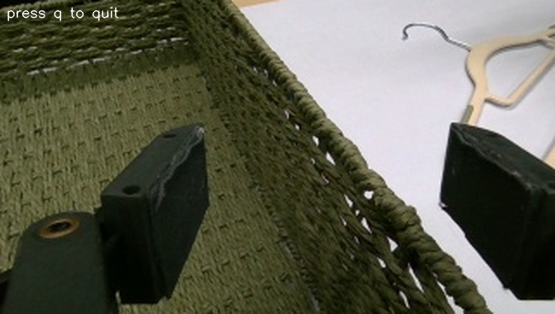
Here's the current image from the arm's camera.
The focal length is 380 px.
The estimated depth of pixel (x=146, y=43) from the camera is 38.3cm.
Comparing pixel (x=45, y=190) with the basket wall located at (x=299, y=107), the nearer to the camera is the basket wall located at (x=299, y=107).
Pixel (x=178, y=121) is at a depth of 31.8cm.
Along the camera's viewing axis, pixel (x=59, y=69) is 36.8cm out.
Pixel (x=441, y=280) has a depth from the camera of 9.7cm.
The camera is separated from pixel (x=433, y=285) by 10.1cm.
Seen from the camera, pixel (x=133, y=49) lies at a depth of 38.3cm.
